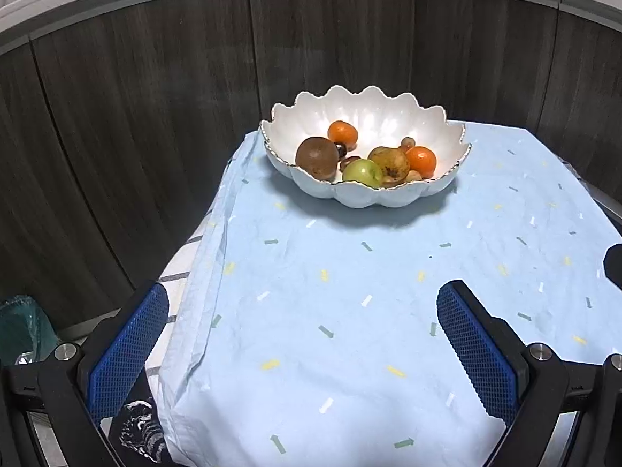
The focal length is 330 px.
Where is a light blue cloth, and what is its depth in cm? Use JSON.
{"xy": [313, 386], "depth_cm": 21.8}
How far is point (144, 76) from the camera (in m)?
0.498
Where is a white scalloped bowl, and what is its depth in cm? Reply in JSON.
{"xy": [382, 118], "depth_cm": 52.8}
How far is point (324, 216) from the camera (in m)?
0.384
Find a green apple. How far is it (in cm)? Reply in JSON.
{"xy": [364, 171], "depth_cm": 37.0}
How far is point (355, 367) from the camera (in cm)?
23.0
